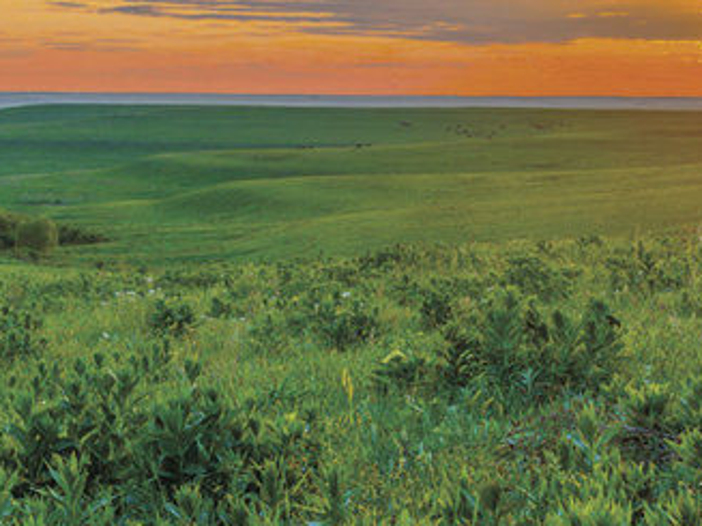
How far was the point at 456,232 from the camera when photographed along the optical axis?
5504 cm

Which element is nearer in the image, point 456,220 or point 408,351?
point 408,351

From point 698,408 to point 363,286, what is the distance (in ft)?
33.4

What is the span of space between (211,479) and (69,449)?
0.87m

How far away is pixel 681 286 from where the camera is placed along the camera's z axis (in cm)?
1284

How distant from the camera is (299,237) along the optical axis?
200 feet

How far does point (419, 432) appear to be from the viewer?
616cm

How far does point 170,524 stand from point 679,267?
37.9 ft

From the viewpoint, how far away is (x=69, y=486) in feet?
15.2

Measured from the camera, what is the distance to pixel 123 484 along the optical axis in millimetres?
5132

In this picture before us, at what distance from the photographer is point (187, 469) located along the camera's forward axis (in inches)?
201

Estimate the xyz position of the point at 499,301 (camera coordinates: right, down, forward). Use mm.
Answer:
(1332, 344, 8372)

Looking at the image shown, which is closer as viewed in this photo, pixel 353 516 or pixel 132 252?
pixel 353 516

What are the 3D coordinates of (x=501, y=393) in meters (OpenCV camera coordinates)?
(1.14, 0.98, 7.10)

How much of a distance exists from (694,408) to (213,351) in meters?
6.01

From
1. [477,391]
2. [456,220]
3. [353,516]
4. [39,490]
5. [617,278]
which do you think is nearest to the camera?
[353,516]

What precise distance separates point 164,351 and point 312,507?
5.81 m

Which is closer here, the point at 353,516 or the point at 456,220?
the point at 353,516

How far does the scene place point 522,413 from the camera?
6687 millimetres

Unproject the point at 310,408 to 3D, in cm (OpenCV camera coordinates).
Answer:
(-26, 99, 660)

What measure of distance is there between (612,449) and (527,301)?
13.6 feet

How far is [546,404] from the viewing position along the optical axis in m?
6.90

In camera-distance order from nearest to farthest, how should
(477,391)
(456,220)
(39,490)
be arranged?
1. (39,490)
2. (477,391)
3. (456,220)
